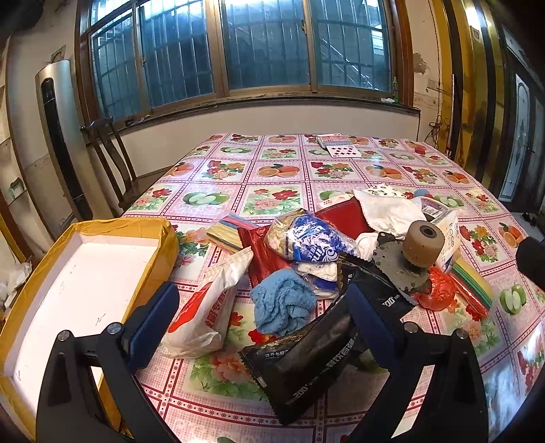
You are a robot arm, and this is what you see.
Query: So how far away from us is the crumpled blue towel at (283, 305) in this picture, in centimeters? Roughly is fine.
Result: 15 centimeters.
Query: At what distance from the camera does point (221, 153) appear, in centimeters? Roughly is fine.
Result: 54 centimeters.
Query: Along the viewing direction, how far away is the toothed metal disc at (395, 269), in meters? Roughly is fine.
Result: 0.14 meters.
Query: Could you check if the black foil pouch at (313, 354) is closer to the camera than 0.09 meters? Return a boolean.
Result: False
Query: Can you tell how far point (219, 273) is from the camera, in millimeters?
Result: 173 millimeters.
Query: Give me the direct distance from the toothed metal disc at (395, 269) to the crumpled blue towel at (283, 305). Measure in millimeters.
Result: 97 millimeters.
